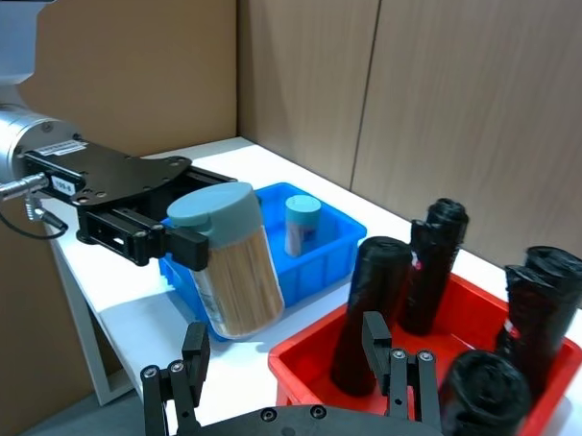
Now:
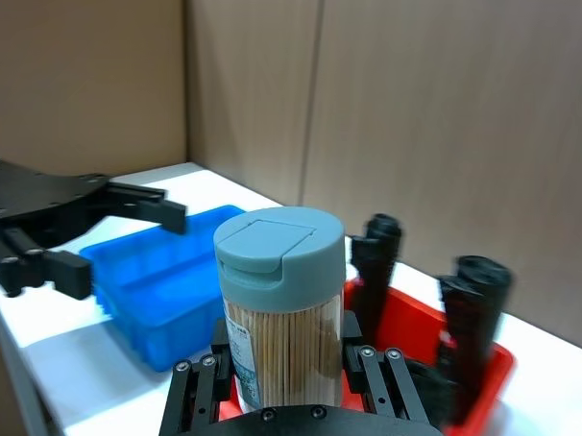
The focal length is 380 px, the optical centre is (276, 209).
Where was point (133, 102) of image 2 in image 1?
[188, 78]
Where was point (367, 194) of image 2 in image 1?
[424, 175]
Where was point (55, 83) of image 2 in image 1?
[116, 60]
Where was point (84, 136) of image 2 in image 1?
[143, 112]
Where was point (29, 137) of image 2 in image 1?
[93, 113]
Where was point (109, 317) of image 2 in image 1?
[172, 287]
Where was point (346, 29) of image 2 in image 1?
[411, 1]
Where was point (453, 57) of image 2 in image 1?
[532, 30]
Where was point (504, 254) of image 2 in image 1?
[574, 243]
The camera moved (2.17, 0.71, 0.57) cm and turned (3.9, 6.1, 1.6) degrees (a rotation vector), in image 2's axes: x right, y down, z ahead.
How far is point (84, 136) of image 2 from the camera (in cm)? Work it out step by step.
Same point in image 1: (143, 112)
Lens distortion: small
Corrected for the turn = (143, 112) rotated by (-3.9, -6.1, -1.6) degrees = (96, 140)
Shift in x = 96 − 84 = 12 px
Pixels from centre = 96 − 276 = -180 px
Depth = (focal length × move right − pixels from centre × move ahead) ÷ shift = (380 × 2.17 − (-180) × 0.57) ÷ 12 = (824.6 − (-102.6)) ÷ 12 = 927.2 ÷ 12 = 77.3 cm
